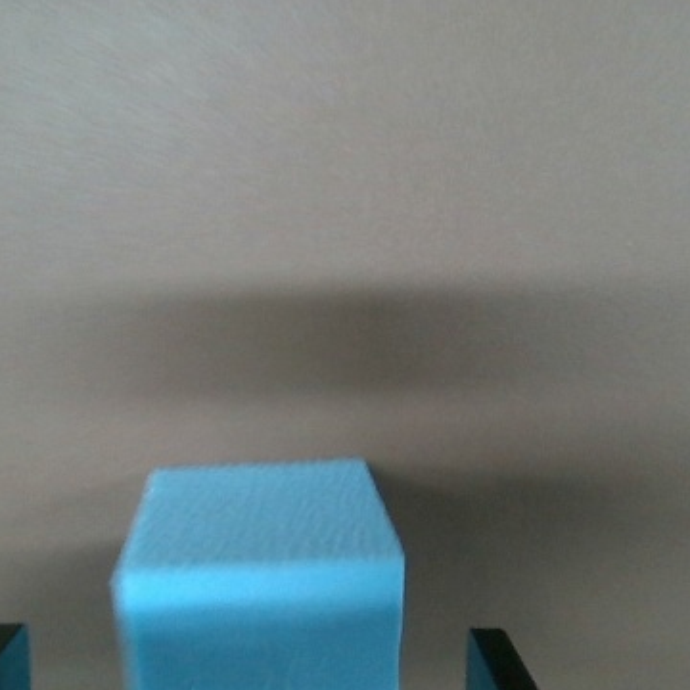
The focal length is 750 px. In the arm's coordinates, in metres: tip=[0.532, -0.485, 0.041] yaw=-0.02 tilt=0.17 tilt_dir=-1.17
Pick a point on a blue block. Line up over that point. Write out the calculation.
Blue block: pixel (259, 652)
Spot straight below the gripper: (250, 641)
Error right in the picture ≈ 0.002 m
Error up in the picture ≈ 0.011 m
Picture right, in the arm's axes = (cos(yaw), sin(yaw)) = (cos(-0.02), sin(-0.02)) = (1.000, -0.020)
Picture up, in the arm's axes = (-sin(yaw), cos(yaw)) = (0.020, 1.000)
Move = error right · picture right + error up · picture up = 0.002 · (1.000, -0.020) + 0.011 · (0.020, 1.000) = (0.002, 0.011) m
Goal = tip + move = (0.532, -0.485) + (0.002, 0.011) = (0.534, -0.474) m
Length of the move = √(0.002² + 0.011²) = 0.011 m
Already lined up (within 0.02 m)? 0.011 < 0.02, so yes
